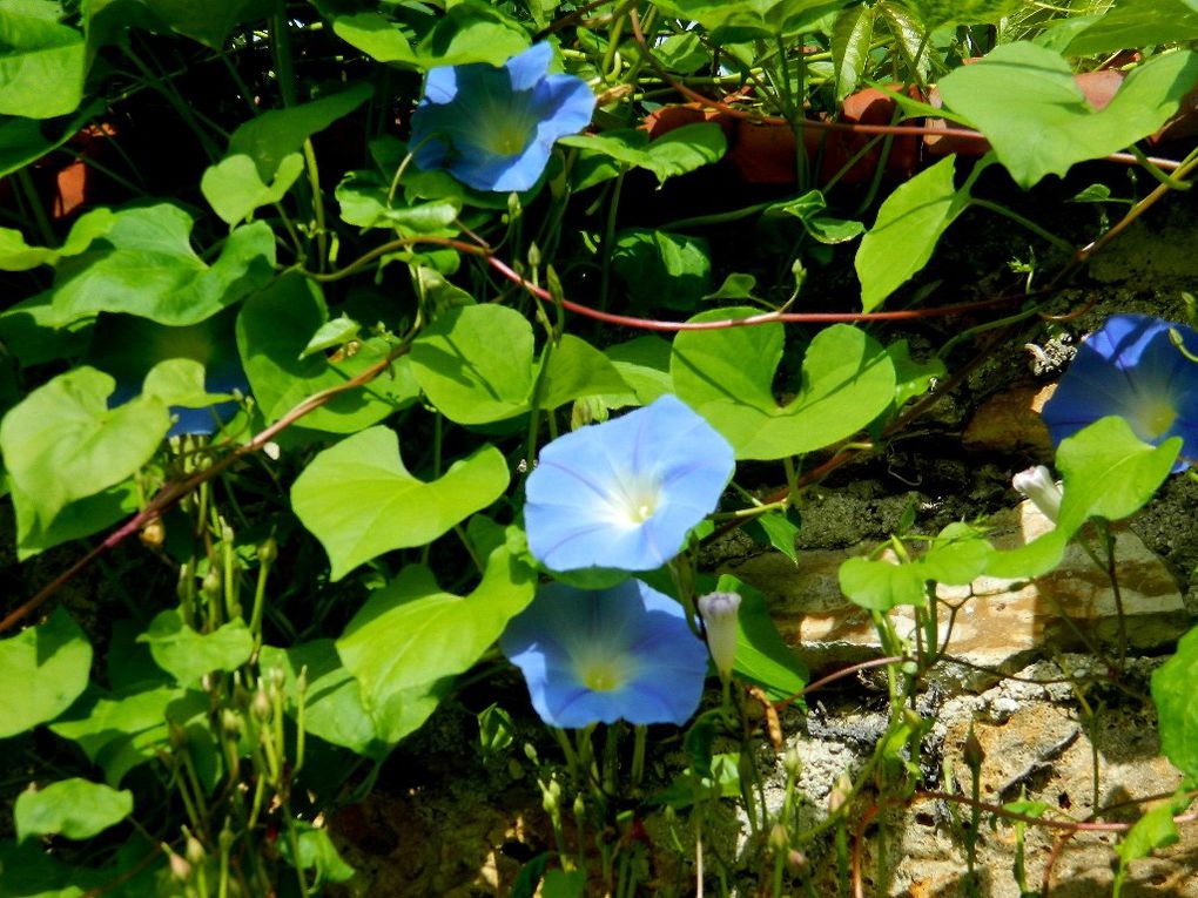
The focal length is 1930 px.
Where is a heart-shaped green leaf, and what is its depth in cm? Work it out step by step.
Pixel: (749, 385)
Edges: (670, 371), (893, 396)
Apparent size = sqrt((893 - 670)^2 + (396 - 371)^2) = 224 px
Real size ≈ 8.4 cm
Depth = focal length * real size / apparent size = 1930 * 8.4 / 224 = 72.4 cm
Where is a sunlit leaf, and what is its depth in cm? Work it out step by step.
Pixel: (387, 497)
Edges: (296, 510), (510, 478)
Apparent size = sqrt((510 - 296)^2 + (510 - 478)^2) = 216 px
Real size ≈ 7.5 cm
Depth = focal length * real size / apparent size = 1930 * 7.5 / 216 = 67.0 cm
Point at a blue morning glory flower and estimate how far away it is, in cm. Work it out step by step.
Pixel: (625, 490)
Edges: (530, 540), (724, 439)
Apparent size = sqrt((724 - 530)^2 + (540 - 439)^2) = 219 px
Real size ≈ 7.7 cm
Depth = focal length * real size / apparent size = 1930 * 7.7 / 219 = 67.9 cm
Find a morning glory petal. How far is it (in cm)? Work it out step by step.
Pixel: (607, 656)
Edges: (499, 640), (706, 670)
Apparent size = sqrt((706 - 499)^2 + (670 - 640)^2) = 209 px
Real size ≈ 7.4 cm
Depth = focal length * real size / apparent size = 1930 * 7.4 / 209 = 68.3 cm
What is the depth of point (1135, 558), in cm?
77.5
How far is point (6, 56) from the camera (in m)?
0.753
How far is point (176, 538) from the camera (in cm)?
75.3
